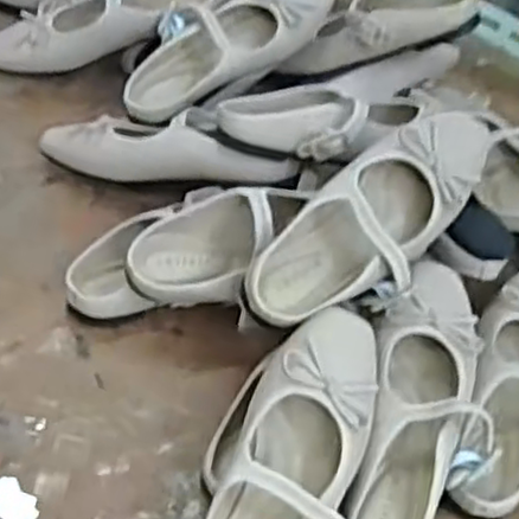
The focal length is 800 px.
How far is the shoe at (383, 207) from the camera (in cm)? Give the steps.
Edges: (474, 114), (274, 327)
Real size across the view: about 22.5 cm
Size in pixels = sqrt((474 - 274)^2 + (327 - 114)^2) = 292 px
Depth = focal length * real size / size in pixels = 800 * 22.5 / 292 = 61.6 cm
